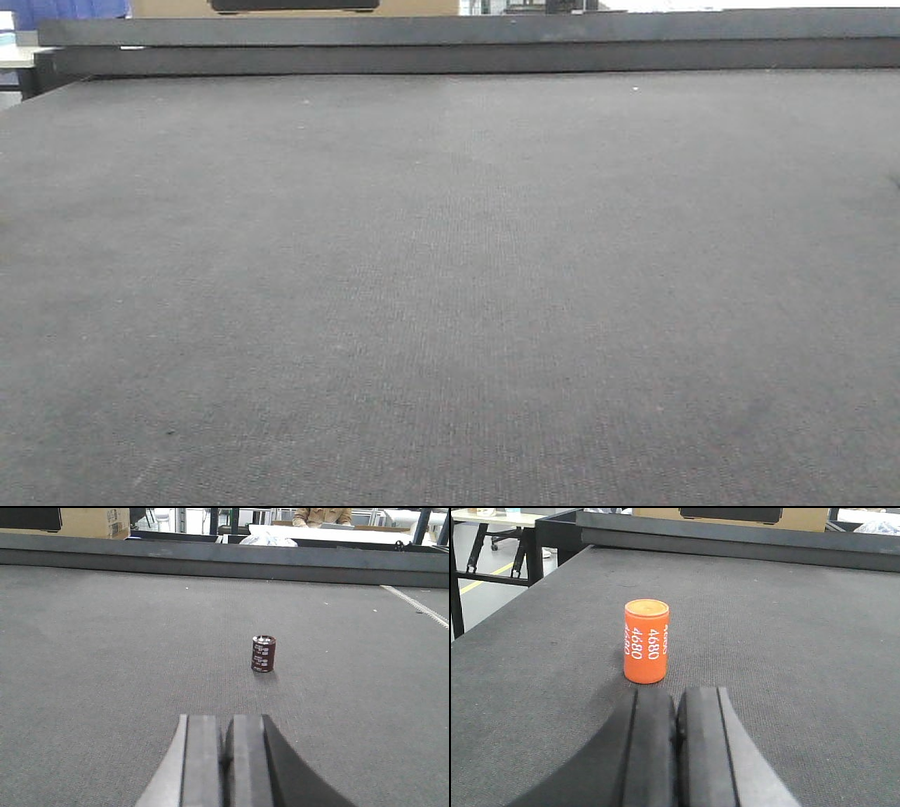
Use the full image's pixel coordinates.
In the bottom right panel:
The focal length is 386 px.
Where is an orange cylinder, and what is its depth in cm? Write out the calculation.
Position in the image: (646, 641)
Edge pixels: (624, 641), (668, 641)
Size in pixels = 668 − 624 = 44 px
Physical size ≈ 4.4 cm
Depth = focal length × physical size / size in pixels = 386 × 4.4 / 44 = 38.6 cm
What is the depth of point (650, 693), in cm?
10.3
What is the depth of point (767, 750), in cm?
32.1
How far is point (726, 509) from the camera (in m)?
0.88
